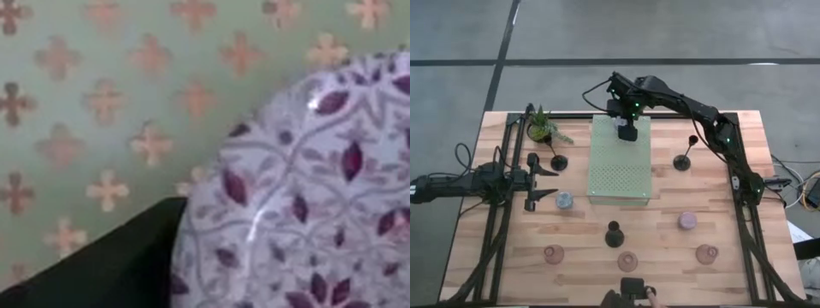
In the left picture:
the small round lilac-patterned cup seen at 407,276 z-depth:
7.6 cm
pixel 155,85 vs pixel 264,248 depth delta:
4.2 cm
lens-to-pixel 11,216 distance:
12.5 cm
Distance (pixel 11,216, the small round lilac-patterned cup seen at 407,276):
7.5 cm
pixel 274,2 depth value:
11.7 cm
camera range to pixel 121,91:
12.1 cm
